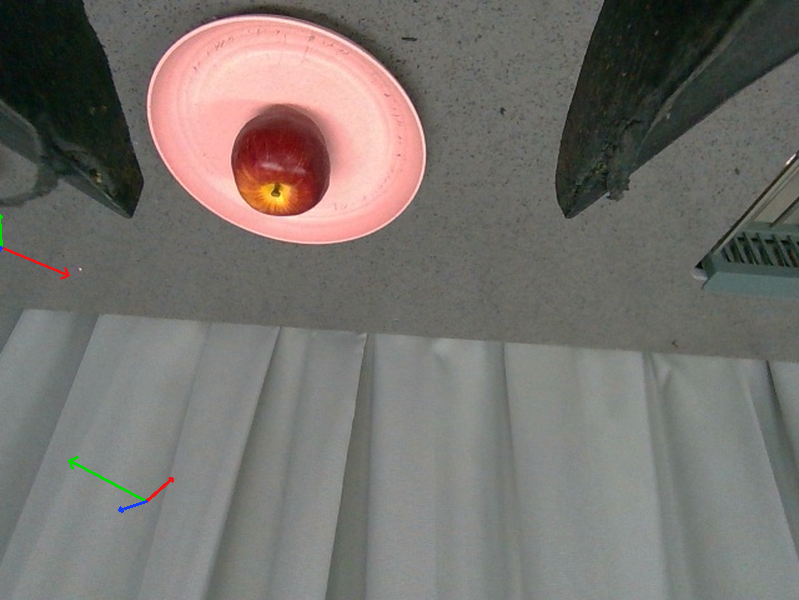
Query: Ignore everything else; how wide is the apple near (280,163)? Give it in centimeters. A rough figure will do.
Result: 7 cm
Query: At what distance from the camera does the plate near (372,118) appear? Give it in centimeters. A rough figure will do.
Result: 40 cm
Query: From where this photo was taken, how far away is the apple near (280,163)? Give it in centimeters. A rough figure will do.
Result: 37 cm
